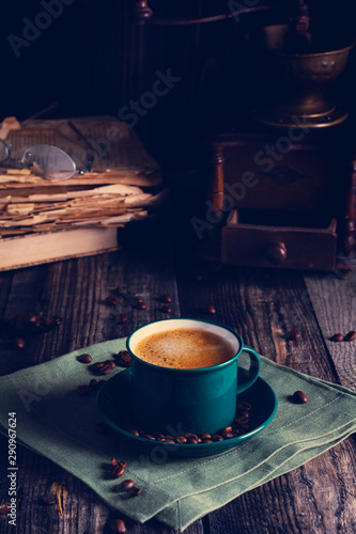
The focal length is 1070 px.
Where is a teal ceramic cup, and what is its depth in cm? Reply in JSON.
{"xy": [188, 385], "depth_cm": 78.8}
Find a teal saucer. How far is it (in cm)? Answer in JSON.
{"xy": [120, 405], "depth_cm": 84.4}
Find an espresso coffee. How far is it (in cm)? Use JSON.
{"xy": [184, 348], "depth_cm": 82.6}
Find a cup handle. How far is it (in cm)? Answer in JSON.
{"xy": [250, 371], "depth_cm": 85.8}
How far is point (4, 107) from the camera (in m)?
1.264
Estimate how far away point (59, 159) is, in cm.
115.5
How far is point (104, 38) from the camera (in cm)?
125.7
